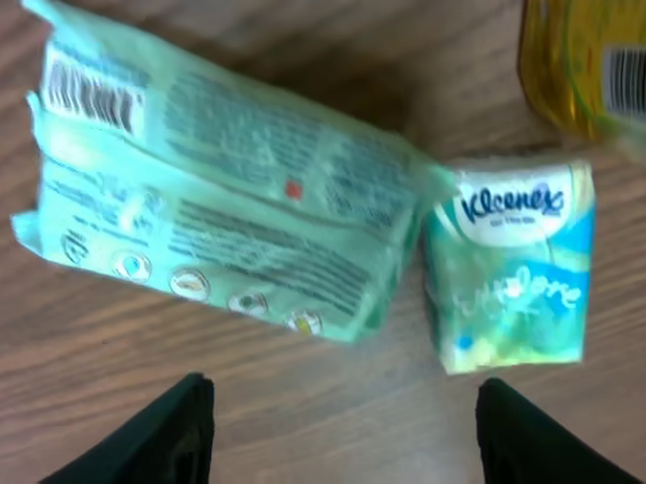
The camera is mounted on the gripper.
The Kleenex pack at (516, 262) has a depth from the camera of 0.131m.
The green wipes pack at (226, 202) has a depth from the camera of 0.128m.
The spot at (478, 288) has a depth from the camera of 0.135m.
